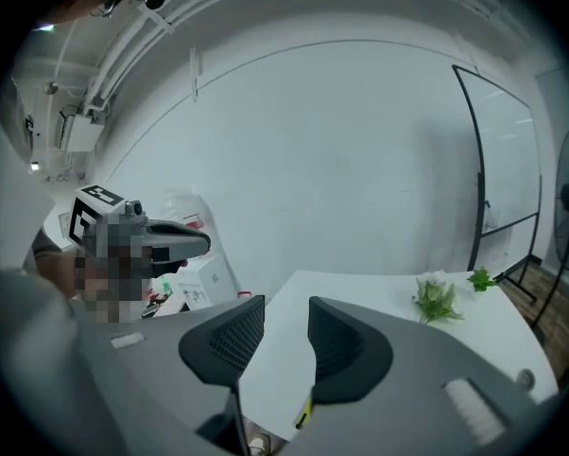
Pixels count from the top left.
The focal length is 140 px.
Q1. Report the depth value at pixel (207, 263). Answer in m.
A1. 0.875

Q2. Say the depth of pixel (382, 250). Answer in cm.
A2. 77.9

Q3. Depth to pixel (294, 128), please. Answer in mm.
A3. 708

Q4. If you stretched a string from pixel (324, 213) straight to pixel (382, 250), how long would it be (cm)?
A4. 44.0

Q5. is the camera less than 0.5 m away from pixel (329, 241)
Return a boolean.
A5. False

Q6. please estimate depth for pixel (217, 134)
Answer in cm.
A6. 80.9

